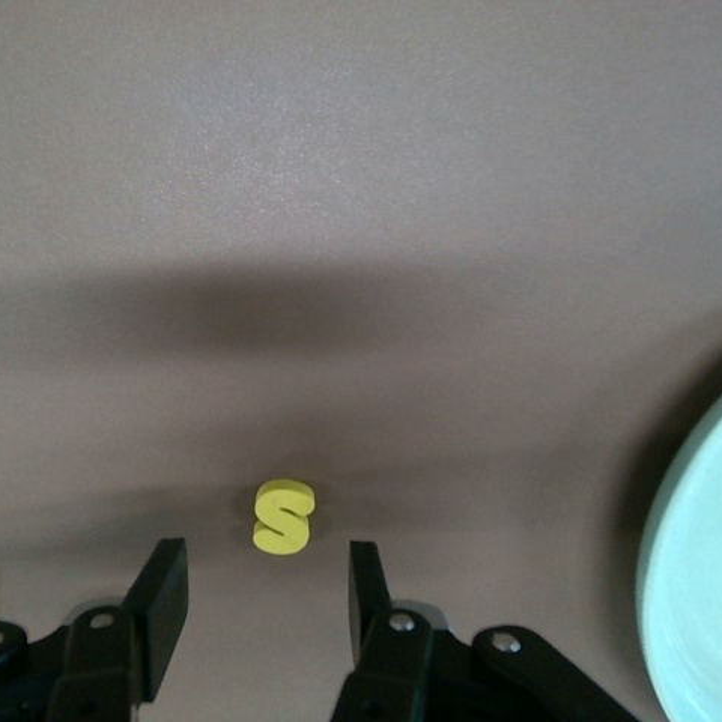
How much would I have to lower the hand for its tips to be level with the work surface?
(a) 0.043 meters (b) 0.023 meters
(a) 0.043 meters

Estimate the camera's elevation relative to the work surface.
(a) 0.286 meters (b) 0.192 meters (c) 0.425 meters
(b) 0.192 meters

